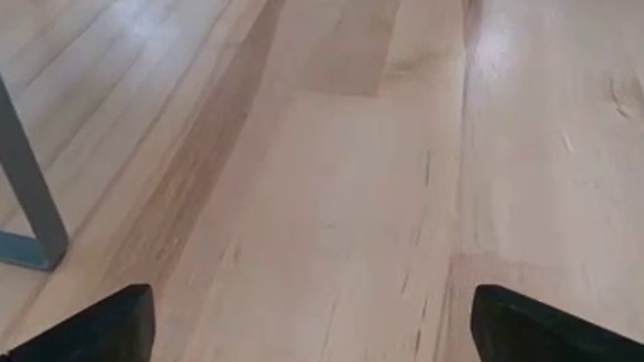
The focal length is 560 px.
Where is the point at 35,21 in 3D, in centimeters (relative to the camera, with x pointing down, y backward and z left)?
(-11.6, -39.2, 20.7)

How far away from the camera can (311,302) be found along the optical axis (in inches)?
8.47

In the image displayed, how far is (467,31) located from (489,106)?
0.262ft

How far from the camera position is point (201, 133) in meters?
0.293

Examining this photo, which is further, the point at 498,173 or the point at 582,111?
the point at 582,111

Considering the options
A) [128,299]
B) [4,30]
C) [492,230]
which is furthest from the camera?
[4,30]

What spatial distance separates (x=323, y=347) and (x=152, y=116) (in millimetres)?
171

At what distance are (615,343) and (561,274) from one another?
0.157 meters

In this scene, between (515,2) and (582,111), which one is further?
(515,2)

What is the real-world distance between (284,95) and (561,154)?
0.146 m

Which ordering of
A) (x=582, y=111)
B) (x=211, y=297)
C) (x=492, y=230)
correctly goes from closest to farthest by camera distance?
(x=211, y=297), (x=492, y=230), (x=582, y=111)

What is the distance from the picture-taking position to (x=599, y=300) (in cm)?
21.9

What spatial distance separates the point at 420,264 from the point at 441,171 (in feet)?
0.194

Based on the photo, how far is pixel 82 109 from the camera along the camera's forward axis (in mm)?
310

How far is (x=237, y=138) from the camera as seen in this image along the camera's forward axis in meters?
0.290

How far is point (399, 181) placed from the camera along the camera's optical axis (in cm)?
26.7

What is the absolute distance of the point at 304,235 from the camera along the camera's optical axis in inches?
9.48

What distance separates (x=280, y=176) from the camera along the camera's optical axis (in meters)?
0.268

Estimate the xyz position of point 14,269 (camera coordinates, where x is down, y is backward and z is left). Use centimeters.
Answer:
(3.8, -22.3, 13.1)

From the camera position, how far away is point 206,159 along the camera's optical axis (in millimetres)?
278

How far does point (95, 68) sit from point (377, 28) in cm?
18.2

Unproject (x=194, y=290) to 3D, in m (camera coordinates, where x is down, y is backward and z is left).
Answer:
(0.044, -0.218, 0.051)

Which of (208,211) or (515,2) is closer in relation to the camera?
(208,211)
